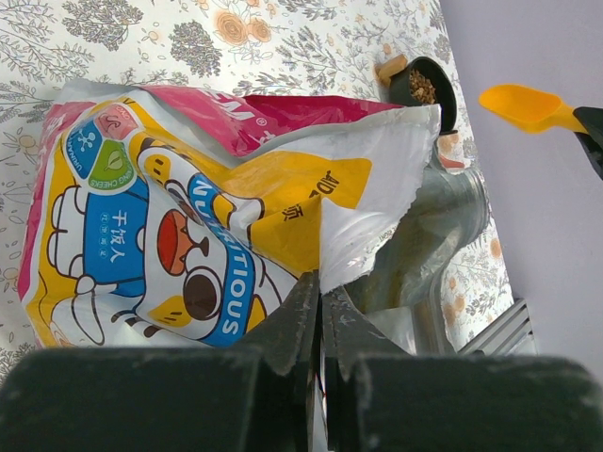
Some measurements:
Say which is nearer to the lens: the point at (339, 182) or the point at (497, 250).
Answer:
The point at (339, 182).
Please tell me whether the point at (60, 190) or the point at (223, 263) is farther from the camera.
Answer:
The point at (60, 190).
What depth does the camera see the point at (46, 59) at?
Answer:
Approx. 35.9 cm.
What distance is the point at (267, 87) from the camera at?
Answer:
Approx. 49.8 cm.
